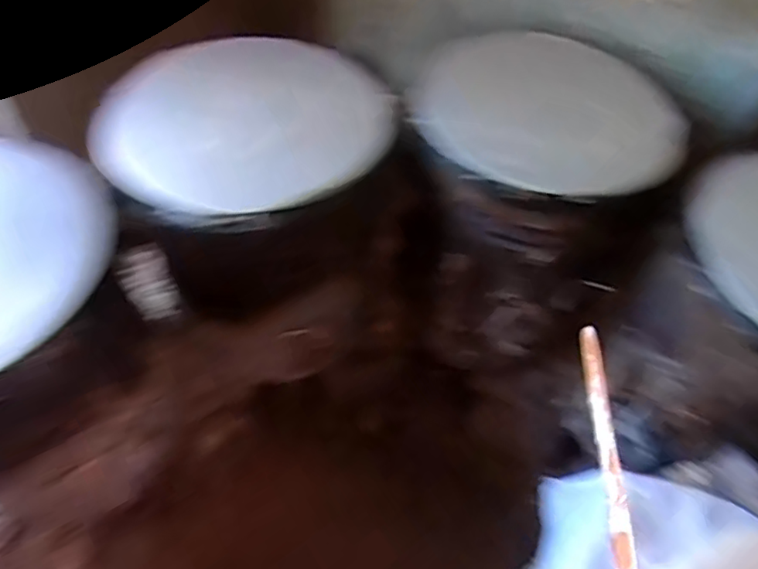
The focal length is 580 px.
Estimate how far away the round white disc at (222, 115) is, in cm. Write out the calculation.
Endpoints: (86, 131), (394, 129)
Physical size ≈ 41.8 cm
Size in the image = √((394 - 86)² + (131 - 129)²) = 308 px
Distance from the camera = focal length × physical size / size in the image = 580 × 41.8 / 308 = 78.7 cm
